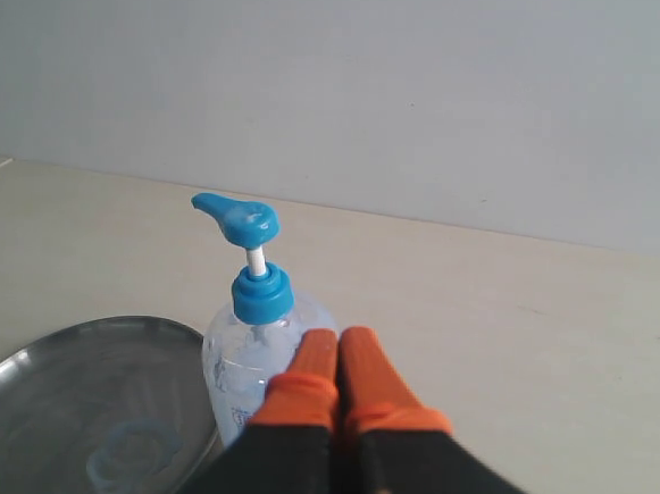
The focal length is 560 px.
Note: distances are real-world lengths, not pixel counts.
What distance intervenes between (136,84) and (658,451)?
0.771m

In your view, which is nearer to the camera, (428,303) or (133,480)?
(133,480)

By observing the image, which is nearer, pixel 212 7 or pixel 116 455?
pixel 116 455

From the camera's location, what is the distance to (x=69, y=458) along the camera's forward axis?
496 millimetres

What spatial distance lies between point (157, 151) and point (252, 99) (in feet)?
0.716

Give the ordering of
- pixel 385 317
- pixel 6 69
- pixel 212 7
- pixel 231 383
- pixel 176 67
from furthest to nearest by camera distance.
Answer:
pixel 6 69
pixel 176 67
pixel 212 7
pixel 385 317
pixel 231 383

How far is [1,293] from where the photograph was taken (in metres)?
0.697

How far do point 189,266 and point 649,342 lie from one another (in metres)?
0.520

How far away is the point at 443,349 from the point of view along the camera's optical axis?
568 millimetres

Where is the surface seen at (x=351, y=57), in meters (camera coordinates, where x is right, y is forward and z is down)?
(0.026, 0.666, -0.229)

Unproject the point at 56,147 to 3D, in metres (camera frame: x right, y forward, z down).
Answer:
(-0.476, 0.976, -0.175)

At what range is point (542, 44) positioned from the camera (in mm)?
576

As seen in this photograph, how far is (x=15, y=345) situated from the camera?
61.7 centimetres

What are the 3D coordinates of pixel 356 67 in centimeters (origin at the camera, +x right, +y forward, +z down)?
(3.2, 67.2, -21.9)

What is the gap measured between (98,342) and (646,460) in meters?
0.523

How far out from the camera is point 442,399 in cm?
51.8

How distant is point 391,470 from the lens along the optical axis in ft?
0.231

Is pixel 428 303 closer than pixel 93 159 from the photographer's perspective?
Yes

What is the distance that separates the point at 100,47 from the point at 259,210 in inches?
25.57

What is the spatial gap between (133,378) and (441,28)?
48.7 centimetres

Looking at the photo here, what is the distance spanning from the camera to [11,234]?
81.1cm

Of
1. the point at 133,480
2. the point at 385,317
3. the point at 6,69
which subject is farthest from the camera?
the point at 6,69

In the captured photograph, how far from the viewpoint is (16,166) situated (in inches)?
39.44
